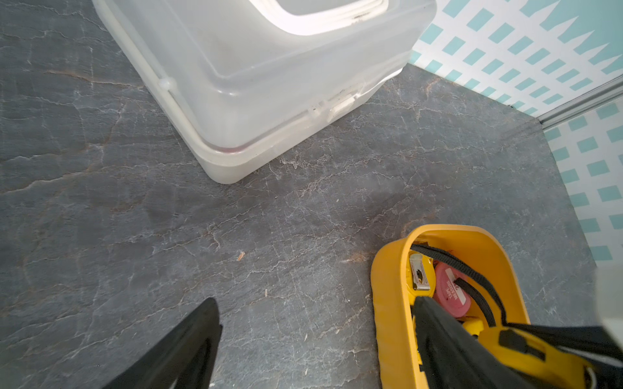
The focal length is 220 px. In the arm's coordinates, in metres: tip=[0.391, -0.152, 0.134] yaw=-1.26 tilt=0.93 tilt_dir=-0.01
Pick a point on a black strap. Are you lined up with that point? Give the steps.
Black strap: at (435, 253)
Where the gripper would land if it went straight down: (264, 298)
Gap right in the picture ≈ 0.184 m
Gap up in the picture ≈ 0.041 m
Picture right, in the arm's axes = (cos(yaw), sin(yaw)) = (cos(-1.26), sin(-1.26)) = (0.306, -0.952)
Picture up, in the arm's axes = (-sin(yaw), cos(yaw)) = (0.952, 0.306)
Move = gap right × picture right + gap up × picture up = 0.184 × (0.306, -0.952) + 0.041 × (0.952, 0.306) = (0.095, -0.163) m
Target = tip + move = (0.391, -0.152) + (0.095, -0.163) = (0.486, -0.315) m
Distance to move = √(0.095² + (-0.163)²) = 0.189 m
Lined up (within 0.02 m)? 0.189 ≥ 0.02, so no
